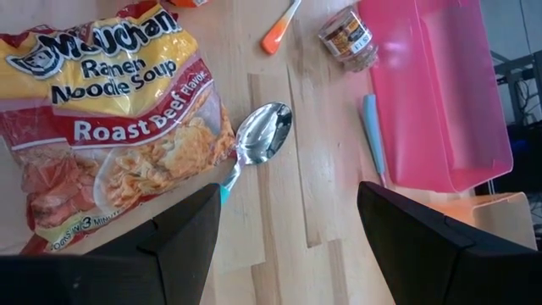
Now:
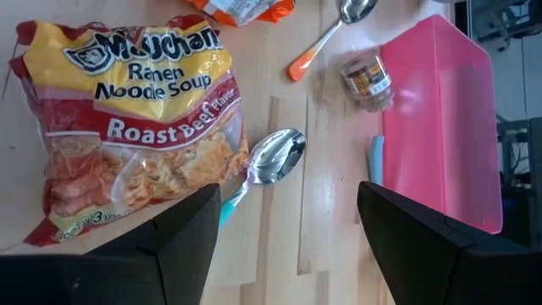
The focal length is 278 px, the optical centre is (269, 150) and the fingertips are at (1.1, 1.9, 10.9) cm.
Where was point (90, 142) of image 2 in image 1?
[58, 149]
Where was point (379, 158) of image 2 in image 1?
[374, 117]
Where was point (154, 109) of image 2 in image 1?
[120, 105]
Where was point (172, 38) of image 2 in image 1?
[126, 29]
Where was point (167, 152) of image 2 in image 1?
[142, 146]
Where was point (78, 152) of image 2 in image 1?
[49, 162]
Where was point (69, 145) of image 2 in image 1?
[37, 156]
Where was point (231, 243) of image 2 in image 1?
[233, 227]
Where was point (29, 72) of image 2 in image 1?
out of view
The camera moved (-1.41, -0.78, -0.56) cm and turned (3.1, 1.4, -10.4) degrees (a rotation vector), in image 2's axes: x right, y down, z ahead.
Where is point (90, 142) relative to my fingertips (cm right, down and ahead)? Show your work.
Same point in image 1: (58, 149)
Lens distortion: small
Corrected for the turn = (58, 149) rotated by (-3.1, -1.4, 10.4) degrees = (50, 125)
Shift in x = 50 - 90 = -40 px
Pixels from centre = 50 - 269 = -219 px
Depth = (focal length · move right - pixels from centre · move ahead) / shift = (278 · (-1.41) - (-219) · (-0.56)) / (-40) = (-391.98 - 122.64) / (-40) = -514.62 / (-40) = 12.9 cm
Right of the camera = (x - centre x) · depth / focal length = (90 - 269) · 12.9 / 278 = -8.3 cm
Down from the camera = (y - centre y) · depth / focal length = (142 - 150) · 12.9 / 278 = -0.4 cm
From the fingertips = (right, down, depth) - fingertips = (-8.3, -0.4, 12.9) - (1.1, 1.9, 10.9) = (-9.4, -2.3, 2.0) cm
Between the fingers? no
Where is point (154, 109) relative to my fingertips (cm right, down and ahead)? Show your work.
Same point in image 1: (120, 105)
Lens distortion: small
Corrected for the turn = (120, 105) rotated by (-3.1, -1.4, 10.4) degrees = (122, 93)
Shift in x = 122 - 154 = -32 px
Pixels from centre = 122 - 269 = -147 px
Depth = (focal length · move right - pixels from centre · move ahead) / shift = (278 · (-1.41) - (-147) · (-0.56)) / (-32) = (-391.98 - 82.32) / (-32) = -474.3 / (-32) = 14.8 cm
Right of the camera = (x - centre x) · depth / focal length = (154 - 269) · 14.8 / 278 = -6.1 cm
Down from the camera = (y - centre y) · depth / focal length = (109 - 150) · 14.8 / 278 = -2.2 cm
From the fingertips = (right, down, depth) - fingertips = (-6.1, -2.2, 14.8) - (1.1, 1.9, 10.9) = (-7.2, -4.1, 3.9) cm
Between the fingers? no
